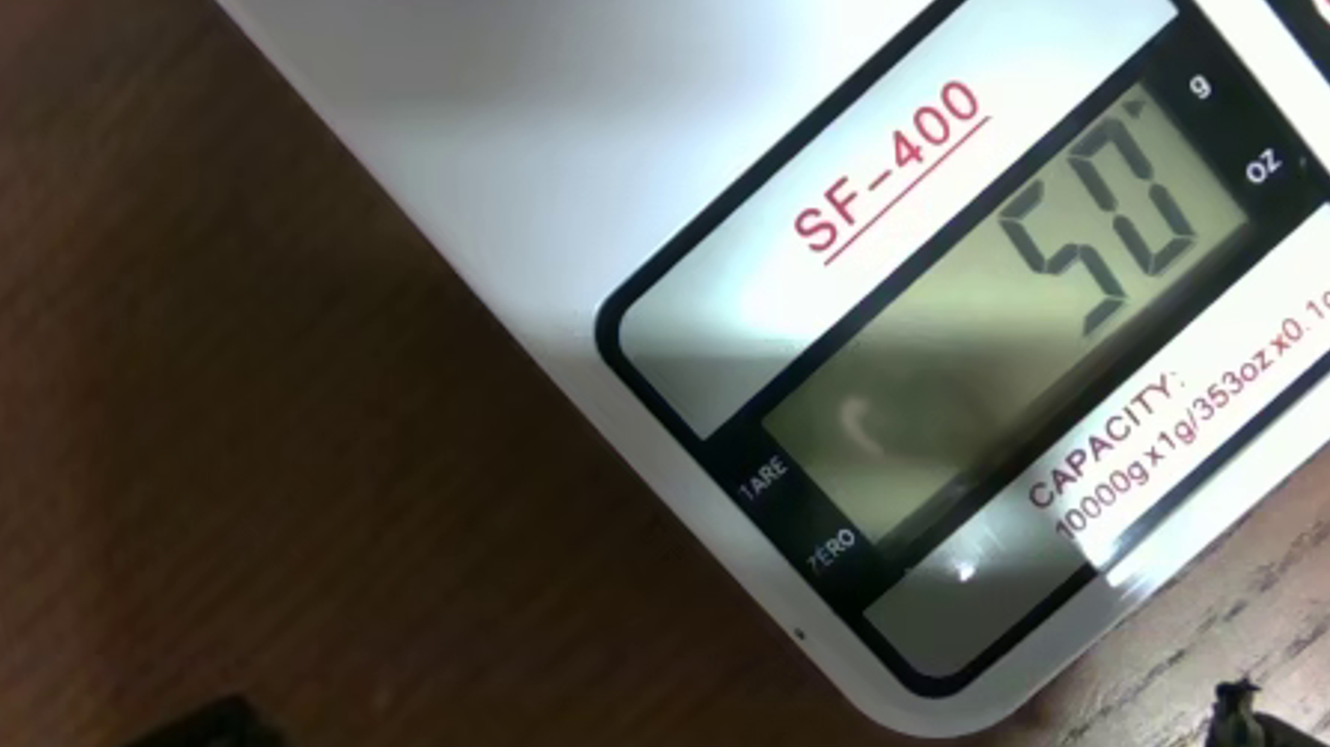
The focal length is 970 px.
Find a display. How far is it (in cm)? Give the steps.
Pixel: (1022, 311)
Edges: (824, 492), (1198, 152)
Size in pixels = sqrt((1198 - 824)^2 + (492 - 152)^2) = 505 px
Real size: about 5.2 cm
Distance = focal length * real size / size in pixels = 970 * 5.2 / 505 = 10.0 cm
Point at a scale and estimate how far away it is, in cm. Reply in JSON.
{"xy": [968, 203], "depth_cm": 9.8}
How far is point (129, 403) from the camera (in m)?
0.125
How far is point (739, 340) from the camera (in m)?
0.099
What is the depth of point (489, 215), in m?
0.097
